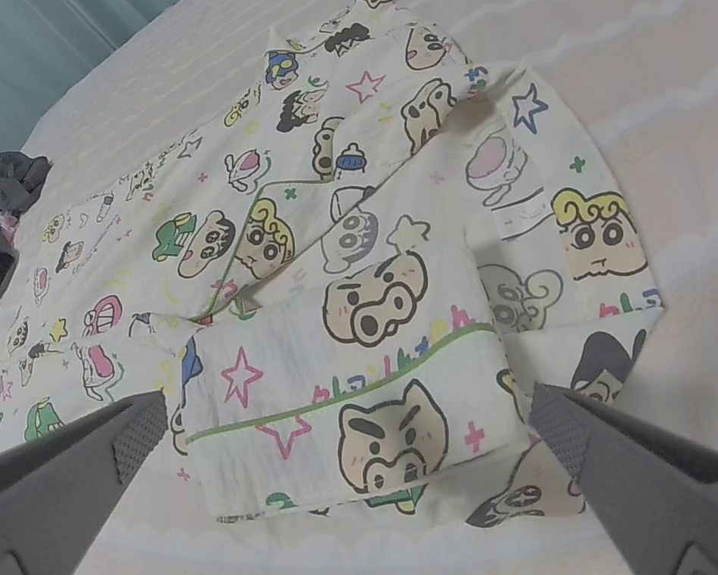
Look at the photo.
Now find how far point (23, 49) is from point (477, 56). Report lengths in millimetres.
2070 millimetres

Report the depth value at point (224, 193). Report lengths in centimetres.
29.2 centimetres

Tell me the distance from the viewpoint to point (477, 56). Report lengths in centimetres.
23.4 centimetres

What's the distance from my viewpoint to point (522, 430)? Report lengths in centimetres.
12.5 centimetres

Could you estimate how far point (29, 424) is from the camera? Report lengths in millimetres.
269 millimetres

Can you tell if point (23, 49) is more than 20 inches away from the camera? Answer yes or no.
Yes

